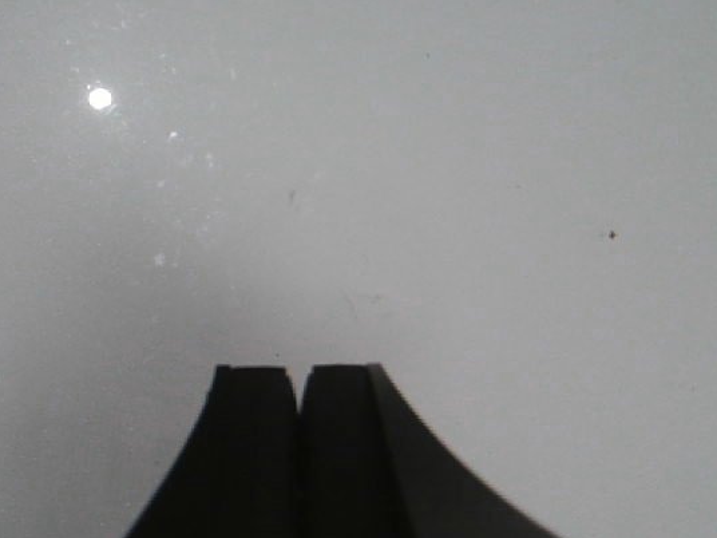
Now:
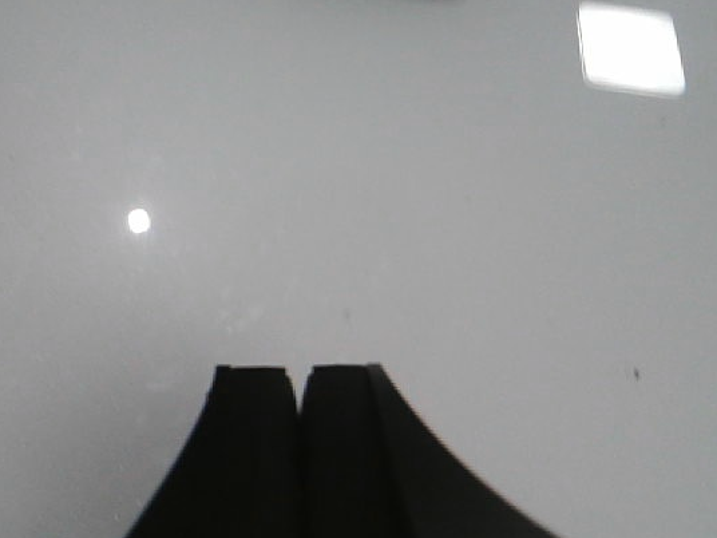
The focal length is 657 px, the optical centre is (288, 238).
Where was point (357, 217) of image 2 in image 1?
[302, 85]
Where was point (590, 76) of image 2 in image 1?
out of view
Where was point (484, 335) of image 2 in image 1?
[448, 211]
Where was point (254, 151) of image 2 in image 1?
[177, 12]
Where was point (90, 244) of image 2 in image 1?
out of view
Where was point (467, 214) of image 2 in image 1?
[428, 74]
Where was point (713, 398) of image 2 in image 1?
[697, 262]
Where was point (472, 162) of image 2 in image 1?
[434, 10]
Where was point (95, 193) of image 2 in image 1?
out of view
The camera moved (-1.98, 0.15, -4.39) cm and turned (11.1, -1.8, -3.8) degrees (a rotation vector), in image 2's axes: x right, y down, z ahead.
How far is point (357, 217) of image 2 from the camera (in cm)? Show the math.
In image 1: (302, 85)
Lens distortion: small
Without the rotation = (302, 85) rotated by (-11.1, 1.8, 3.8) degrees = (328, 217)
Parallax in x = 328 - 357 = -29 px
Pixels from centre = 328 - 288 = 40 px
Depth = (focal length · move right - pixels from centre · move ahead) / parallax = (657 · (-1.98) - 40 · (-4.39)) / (-29) = (-1300.86 - (-175.6)) / (-29) = -1125.26 / (-29) = 38.8 cm
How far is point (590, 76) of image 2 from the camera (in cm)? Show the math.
In image 1: out of view, so can't triangulate
Depth by eye ≈ 44.9 cm
